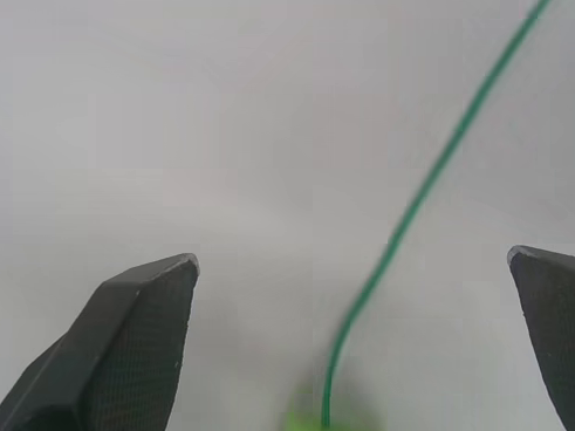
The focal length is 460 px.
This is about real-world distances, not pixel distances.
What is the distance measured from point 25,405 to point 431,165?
127mm

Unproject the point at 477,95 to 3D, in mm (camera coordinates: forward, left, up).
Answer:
(153, -64, 41)

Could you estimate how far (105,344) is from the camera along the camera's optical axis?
0.209ft

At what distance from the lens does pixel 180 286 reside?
0.301 ft

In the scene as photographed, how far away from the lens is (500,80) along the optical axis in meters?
0.154

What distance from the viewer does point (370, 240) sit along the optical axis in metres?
0.143

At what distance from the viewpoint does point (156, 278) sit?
0.263ft

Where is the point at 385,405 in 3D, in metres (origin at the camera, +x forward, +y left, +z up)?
(0.124, -0.027, -0.052)

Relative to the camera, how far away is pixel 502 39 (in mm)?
158

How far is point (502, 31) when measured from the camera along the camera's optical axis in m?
0.158

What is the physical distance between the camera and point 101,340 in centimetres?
6.4

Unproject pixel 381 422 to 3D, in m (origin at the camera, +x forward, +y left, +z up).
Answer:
(0.123, -0.026, -0.056)

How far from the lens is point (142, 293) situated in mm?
74

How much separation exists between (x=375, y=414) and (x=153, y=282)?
0.257 feet
